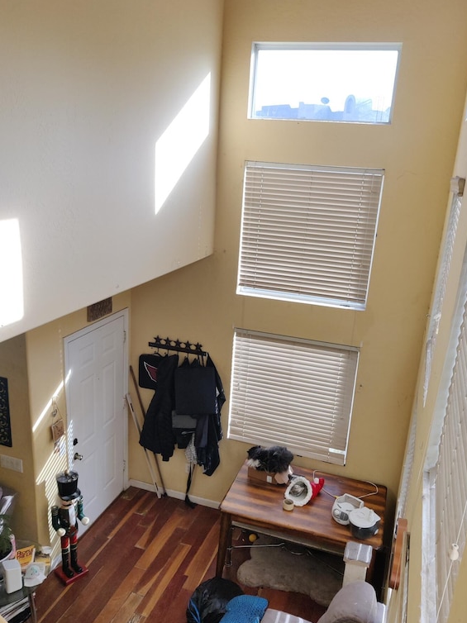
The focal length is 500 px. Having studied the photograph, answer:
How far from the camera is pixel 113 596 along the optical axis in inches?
151

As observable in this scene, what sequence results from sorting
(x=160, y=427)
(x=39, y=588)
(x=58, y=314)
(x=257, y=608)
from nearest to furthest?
(x=58, y=314) → (x=257, y=608) → (x=39, y=588) → (x=160, y=427)

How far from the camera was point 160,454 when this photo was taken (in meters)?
4.99

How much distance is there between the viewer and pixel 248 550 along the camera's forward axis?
447cm

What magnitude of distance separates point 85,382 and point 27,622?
178cm

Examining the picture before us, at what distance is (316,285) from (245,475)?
5.92ft

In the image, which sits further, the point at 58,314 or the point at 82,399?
the point at 82,399

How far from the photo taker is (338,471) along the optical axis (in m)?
4.46

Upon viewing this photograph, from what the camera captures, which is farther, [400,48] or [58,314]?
[400,48]

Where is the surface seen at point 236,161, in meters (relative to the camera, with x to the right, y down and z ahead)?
(0.03, -1.25, 4.19)

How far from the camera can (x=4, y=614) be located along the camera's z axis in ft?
10.6

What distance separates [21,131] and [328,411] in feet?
10.9

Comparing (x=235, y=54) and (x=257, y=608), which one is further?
(x=235, y=54)

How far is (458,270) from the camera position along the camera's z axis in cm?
174

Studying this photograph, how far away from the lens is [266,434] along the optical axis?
4652 millimetres

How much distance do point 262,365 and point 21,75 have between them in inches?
122

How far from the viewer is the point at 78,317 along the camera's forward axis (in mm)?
4035

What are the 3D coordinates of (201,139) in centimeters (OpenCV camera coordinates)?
(-25, -132, 387)

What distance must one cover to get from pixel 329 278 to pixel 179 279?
1371mm

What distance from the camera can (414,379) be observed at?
160 inches

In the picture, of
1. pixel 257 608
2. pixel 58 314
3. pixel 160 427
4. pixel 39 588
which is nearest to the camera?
pixel 58 314

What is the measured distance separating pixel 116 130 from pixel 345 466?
334 cm

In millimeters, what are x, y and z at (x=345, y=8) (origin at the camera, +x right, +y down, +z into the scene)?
(810, -2195, 3655)
